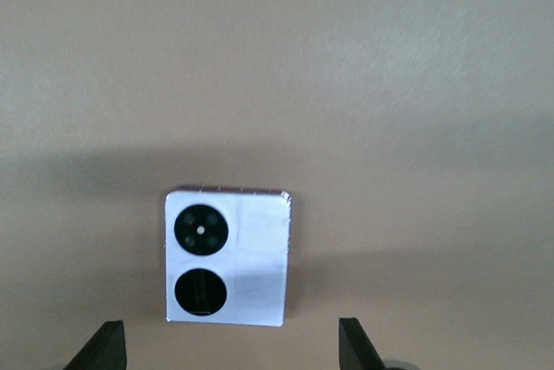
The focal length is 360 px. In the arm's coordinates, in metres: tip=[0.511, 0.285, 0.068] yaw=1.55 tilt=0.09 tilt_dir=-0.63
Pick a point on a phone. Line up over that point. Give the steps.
Phone: at (226, 233)
Going straight down, the gripper lands at: (241, 276)
Offset right in the picture ≈ -0.009 m
Offset up in the picture ≈ 0.027 m
Picture right, in the arm's axes = (cos(yaw), sin(yaw)) = (cos(1.55), sin(1.55)) = (0.021, 1.000)
Picture up, in the arm's axes = (-sin(yaw), cos(yaw)) = (-1.000, 0.021)
Move = offset right · picture right + offset up · picture up = -0.009 · (0.021, 1.000) + 0.027 · (-1.000, 0.021) = (-0.027, -0.008) m
Target = tip + move = (0.511, 0.285) + (-0.027, -0.008) = (0.484, 0.277) m
Distance to move = √((-0.027)² + (-0.008)²) = 0.028 m
Lined up before moving (within 0.02 m)? 0.028 ≥ 0.02, so no
